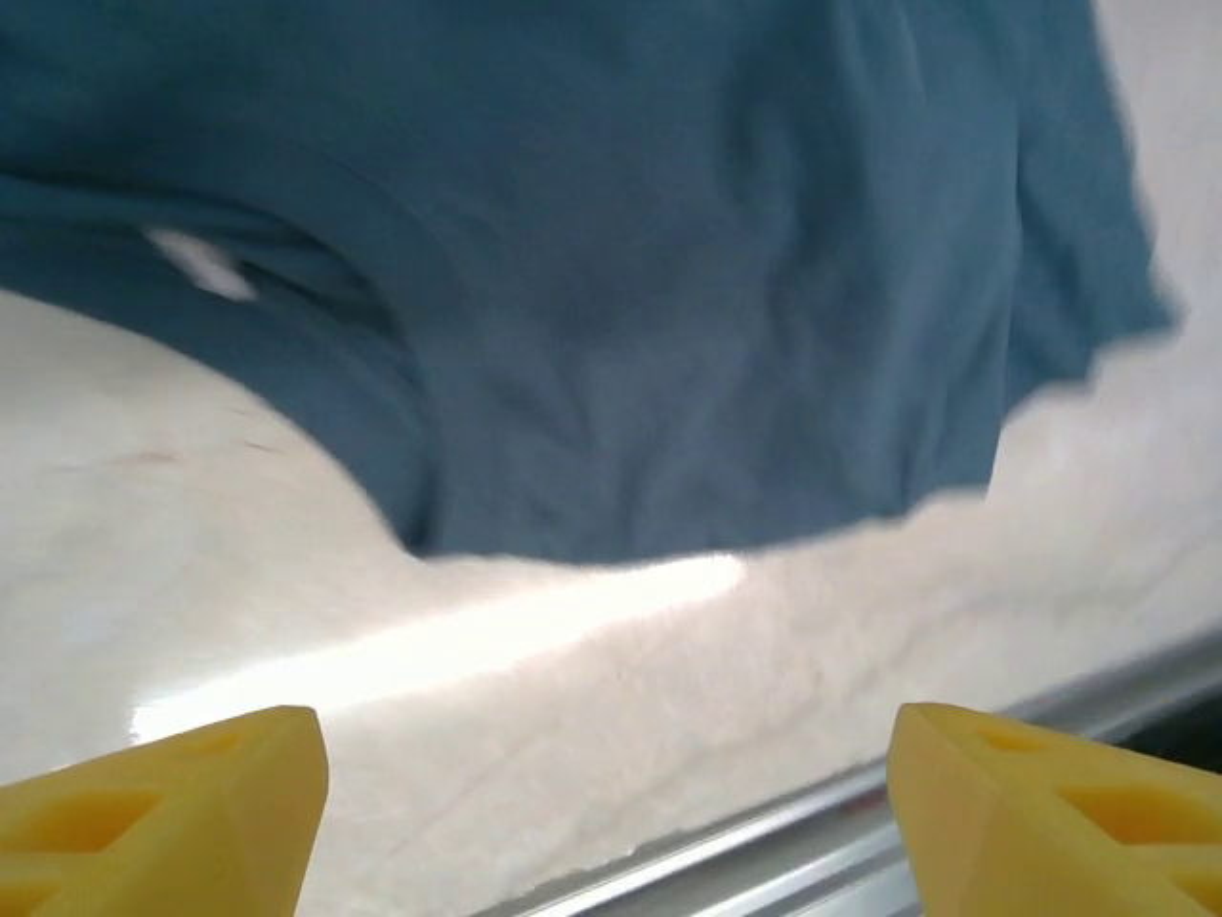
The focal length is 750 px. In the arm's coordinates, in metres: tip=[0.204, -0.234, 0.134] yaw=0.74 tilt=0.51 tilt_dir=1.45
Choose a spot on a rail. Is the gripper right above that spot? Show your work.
Rail: pixel (1127, 679)
Going straight down, the gripper lands at: (432, 545)
Gap right in the picture ≈ 0.293 m
Gap up in the picture ≈ -0.088 m
Picture right, in the arm's axes = (cos(yaw), sin(yaw)) = (cos(0.74), sin(0.74)) = (0.738, 0.674)
Picture up, in the arm's axes = (-sin(yaw), cos(yaw)) = (-0.674, 0.738)
Move = gap right × picture right + gap up × picture up = 0.293 × (0.738, 0.674) + (-0.088) × (-0.674, 0.738) = (0.276, 0.133) m
Goal = tip + move = (0.204, -0.234) + (0.276, 0.133) = (0.480, -0.101) m
Length of the move = √(0.276² + 0.133²) = 0.306 m
Lined up (within 0.02 m)? 0.306 ≥ 0.02, so no
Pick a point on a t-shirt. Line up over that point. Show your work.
T-shirt: pixel (669, 287)
Going straight down, the gripper lands at: (432, 545)
Gap right in the picture ≈ 0.068 m
Gap up in the picture ≈ 0.068 m
Picture right, in the arm's axes = (cos(yaw), sin(yaw)) = (cos(0.74), sin(0.74)) = (0.738, 0.674)
Picture up, in the arm's axes = (-sin(yaw), cos(yaw)) = (-0.674, 0.738)
Move = gap right × picture right + gap up × picture up = 0.068 × (0.738, 0.674) + 0.068 × (-0.674, 0.738) = (0.004, 0.096) m
Goal = tip + move = (0.204, -0.234) + (0.004, 0.096) = (0.208, -0.138) m
Length of the move = √(0.004² + 0.096²) = 0.096 m
Lined up before moving (within 0.02 m)? 0.096 ≥ 0.02, so no
